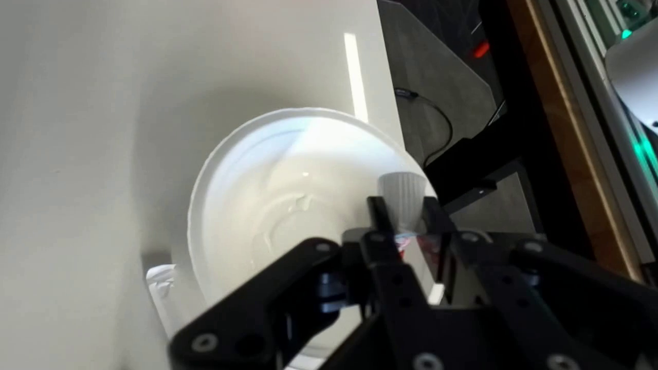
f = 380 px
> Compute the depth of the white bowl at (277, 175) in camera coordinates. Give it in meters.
Approximately 0.260 m
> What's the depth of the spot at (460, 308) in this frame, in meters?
Approximately 0.097 m
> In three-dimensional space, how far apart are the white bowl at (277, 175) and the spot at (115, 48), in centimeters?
Approximately 15.0 cm
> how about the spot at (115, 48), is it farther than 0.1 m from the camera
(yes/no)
Yes
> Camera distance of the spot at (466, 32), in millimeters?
Approximately 2027 mm
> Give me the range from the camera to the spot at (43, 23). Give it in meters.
Approximately 0.260 m
